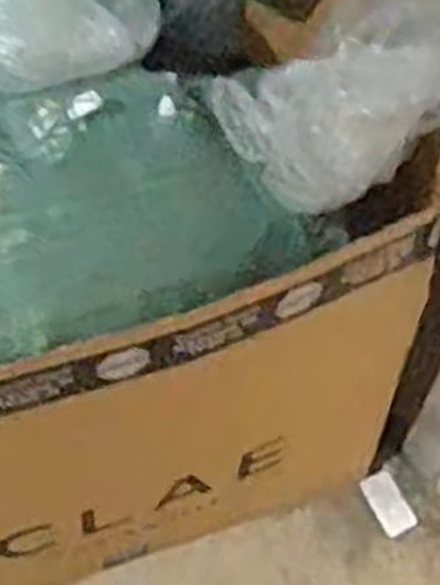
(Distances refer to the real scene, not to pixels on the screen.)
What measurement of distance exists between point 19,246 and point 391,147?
0.429 metres

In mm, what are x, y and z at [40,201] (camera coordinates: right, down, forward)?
(-182, -92, 1027)

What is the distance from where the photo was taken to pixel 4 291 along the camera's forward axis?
1.001 m

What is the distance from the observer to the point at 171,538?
1.566 metres

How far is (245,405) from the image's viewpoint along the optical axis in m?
1.615

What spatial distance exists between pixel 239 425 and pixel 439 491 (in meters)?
0.333

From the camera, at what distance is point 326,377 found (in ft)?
5.313

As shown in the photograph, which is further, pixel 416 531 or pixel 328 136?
pixel 416 531

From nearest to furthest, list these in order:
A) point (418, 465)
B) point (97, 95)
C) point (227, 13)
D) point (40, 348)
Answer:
point (40, 348), point (97, 95), point (227, 13), point (418, 465)

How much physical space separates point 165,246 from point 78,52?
0.875 feet

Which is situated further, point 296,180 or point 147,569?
point 147,569

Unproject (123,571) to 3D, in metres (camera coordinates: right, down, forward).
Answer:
(-0.144, 0.417, 1.530)

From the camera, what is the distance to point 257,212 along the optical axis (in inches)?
43.96

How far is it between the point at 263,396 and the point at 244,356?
69 millimetres

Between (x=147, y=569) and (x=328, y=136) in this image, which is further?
(x=147, y=569)

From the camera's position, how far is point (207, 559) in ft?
5.118

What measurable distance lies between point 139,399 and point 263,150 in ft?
1.912

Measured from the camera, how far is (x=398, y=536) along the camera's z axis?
1638 mm

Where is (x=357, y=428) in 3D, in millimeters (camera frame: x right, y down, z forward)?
(217, 215, 1635)

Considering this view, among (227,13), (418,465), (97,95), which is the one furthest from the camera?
(418,465)

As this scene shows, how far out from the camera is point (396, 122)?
1.125 metres

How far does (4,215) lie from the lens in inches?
39.50

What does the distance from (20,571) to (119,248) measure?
2.259 ft
